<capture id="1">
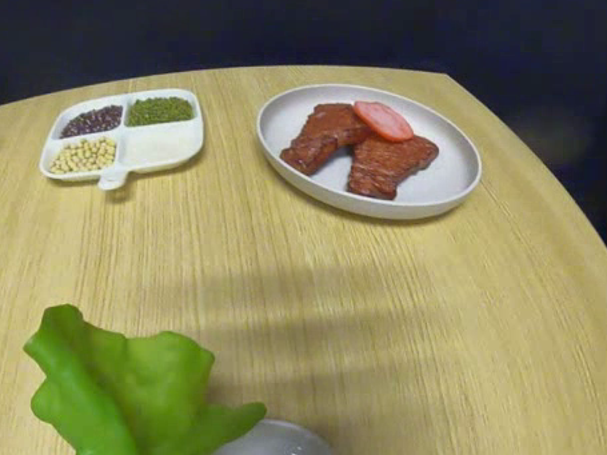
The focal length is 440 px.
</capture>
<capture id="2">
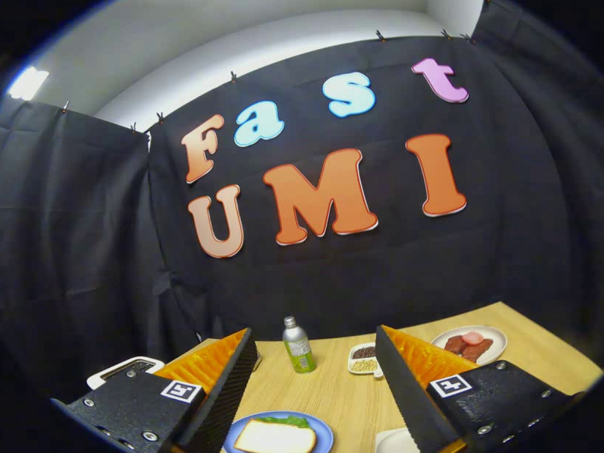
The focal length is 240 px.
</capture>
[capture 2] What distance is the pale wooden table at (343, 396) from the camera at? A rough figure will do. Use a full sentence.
The pale wooden table at (343, 396) has a depth from the camera of 15 inches.

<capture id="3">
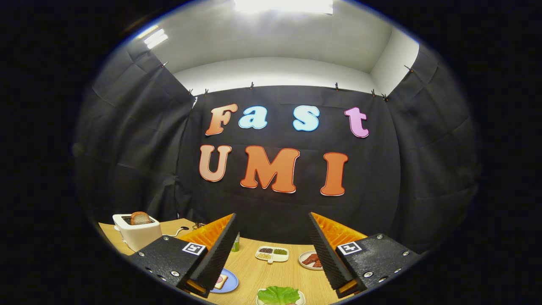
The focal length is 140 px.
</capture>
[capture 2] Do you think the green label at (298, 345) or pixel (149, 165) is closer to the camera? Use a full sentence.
Comparing how far the green label at (298, 345) and pixel (149, 165) are from the camera, the nearer is the green label at (298, 345).

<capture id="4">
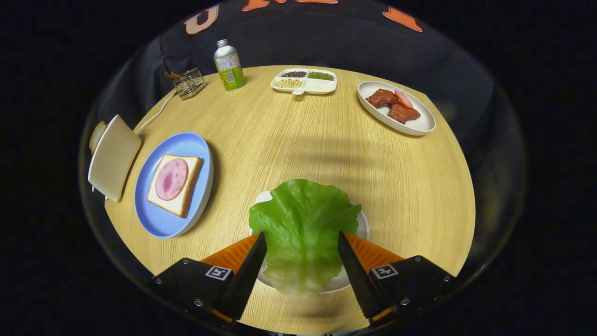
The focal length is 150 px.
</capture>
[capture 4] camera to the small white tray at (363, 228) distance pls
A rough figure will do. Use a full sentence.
Looking through the camera, the small white tray at (363, 228) is about 6 inches away.

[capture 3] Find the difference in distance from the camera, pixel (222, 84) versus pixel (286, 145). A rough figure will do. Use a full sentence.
Pixel (222, 84) sits deeper in the scene than pixel (286, 145), by 26 inches.

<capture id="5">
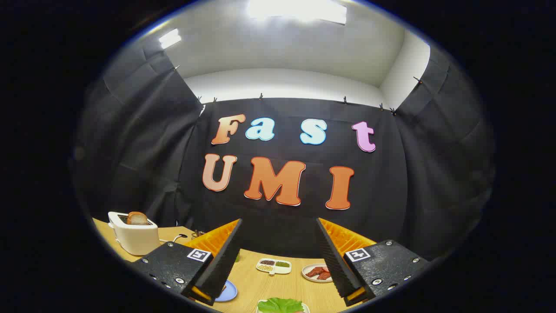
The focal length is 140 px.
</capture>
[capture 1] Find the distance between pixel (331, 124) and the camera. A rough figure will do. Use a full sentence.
From the lens, pixel (331, 124) is about 15 inches away.

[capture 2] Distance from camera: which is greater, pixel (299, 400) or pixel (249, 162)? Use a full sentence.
Ranking pixel (299, 400) and pixel (249, 162) by depth, the farther comes out as pixel (249, 162).

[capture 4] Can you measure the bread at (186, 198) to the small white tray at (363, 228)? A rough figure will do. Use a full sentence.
In the real scene, the bread at (186, 198) and the small white tray at (363, 228) are separated by 9 inches, point to point.

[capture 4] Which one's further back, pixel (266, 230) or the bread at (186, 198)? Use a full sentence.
Comparing pixel (266, 230) with the bread at (186, 198), the object at greater depth is the bread at (186, 198).

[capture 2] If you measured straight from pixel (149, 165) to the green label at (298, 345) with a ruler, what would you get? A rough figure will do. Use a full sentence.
The straight-line distance between pixel (149, 165) and the green label at (298, 345) is 55 inches.

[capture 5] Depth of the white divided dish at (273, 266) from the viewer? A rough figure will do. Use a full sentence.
The distance from the camera to the white divided dish at (273, 266) is 19 inches.

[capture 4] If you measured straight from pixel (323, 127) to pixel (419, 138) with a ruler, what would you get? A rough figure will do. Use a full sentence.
Going straight from pixel (323, 127) to pixel (419, 138) covers 8 inches.

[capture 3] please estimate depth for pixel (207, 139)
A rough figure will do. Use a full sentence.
The range from the camera to pixel (207, 139) is 44 inches.

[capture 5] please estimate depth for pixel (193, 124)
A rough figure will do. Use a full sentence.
The z-distance from the camera to pixel (193, 124) is 50 inches.

